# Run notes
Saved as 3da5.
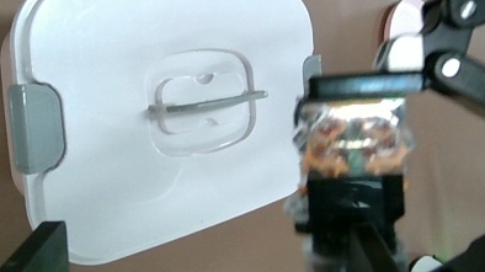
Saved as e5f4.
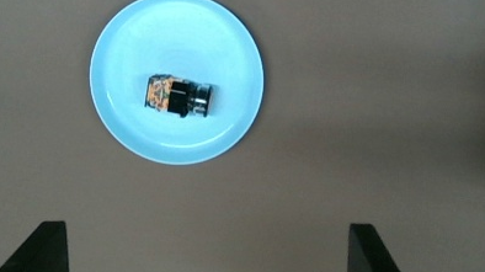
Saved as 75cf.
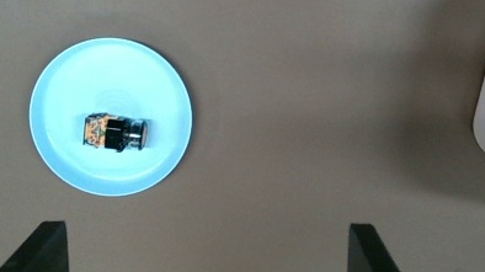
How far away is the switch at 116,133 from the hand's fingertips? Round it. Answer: 39 centimetres
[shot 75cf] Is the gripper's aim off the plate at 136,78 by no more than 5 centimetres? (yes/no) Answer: no
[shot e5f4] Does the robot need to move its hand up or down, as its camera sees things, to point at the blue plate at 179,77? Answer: up
